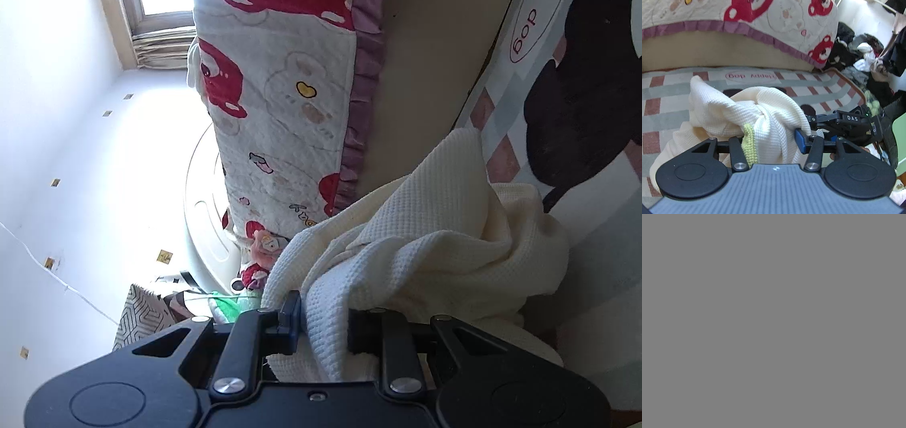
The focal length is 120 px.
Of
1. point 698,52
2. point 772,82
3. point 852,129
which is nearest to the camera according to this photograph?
point 852,129

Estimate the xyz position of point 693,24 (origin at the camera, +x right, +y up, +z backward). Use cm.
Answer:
(-30.6, 30.3, -31.1)

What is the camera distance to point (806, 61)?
2.682 feet

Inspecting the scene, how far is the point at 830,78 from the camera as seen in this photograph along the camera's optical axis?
0.992 metres

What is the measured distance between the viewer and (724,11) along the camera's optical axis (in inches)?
13.35

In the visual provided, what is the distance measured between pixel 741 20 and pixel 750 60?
248 millimetres

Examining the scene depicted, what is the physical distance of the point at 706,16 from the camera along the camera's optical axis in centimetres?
31.7

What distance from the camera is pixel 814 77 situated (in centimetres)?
88.8

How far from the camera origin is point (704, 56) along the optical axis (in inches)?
17.79

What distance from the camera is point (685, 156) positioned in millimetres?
61

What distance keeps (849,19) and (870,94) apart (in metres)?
0.888

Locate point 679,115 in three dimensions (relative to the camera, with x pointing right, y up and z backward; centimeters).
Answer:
(-30.7, -3.6, -30.5)

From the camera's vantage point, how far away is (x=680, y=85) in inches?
14.69

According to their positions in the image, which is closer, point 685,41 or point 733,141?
point 733,141

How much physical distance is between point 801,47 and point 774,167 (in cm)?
72.0

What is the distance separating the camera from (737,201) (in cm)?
3.9

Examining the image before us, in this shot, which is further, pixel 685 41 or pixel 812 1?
pixel 812 1

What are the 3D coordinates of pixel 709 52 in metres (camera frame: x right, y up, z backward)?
(-0.290, 0.228, -0.454)

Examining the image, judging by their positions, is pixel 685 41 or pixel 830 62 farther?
pixel 830 62

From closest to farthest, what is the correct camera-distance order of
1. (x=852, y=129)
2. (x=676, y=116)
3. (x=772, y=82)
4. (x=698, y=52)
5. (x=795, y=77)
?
(x=852, y=129)
(x=676, y=116)
(x=698, y=52)
(x=772, y=82)
(x=795, y=77)

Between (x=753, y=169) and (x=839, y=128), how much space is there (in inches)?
7.63

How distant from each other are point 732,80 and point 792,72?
1.360 feet
